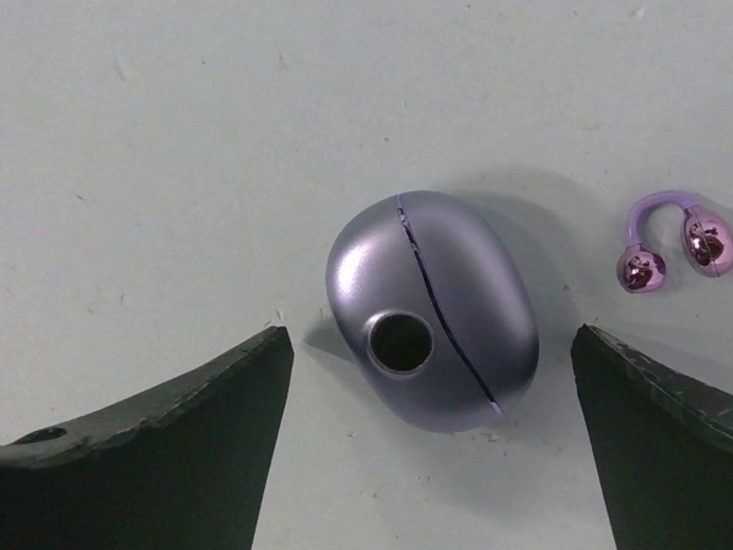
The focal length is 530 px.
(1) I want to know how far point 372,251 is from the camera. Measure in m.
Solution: 0.129 metres
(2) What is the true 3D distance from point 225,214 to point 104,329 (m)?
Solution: 0.054 metres
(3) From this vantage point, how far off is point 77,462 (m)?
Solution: 0.066 metres
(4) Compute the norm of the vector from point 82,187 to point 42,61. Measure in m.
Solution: 0.034 metres
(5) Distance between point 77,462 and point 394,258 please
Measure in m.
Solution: 0.078 metres
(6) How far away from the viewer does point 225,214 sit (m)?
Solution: 0.156 metres
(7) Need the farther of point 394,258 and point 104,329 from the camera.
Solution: Point 104,329
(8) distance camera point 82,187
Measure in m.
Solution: 0.162 metres
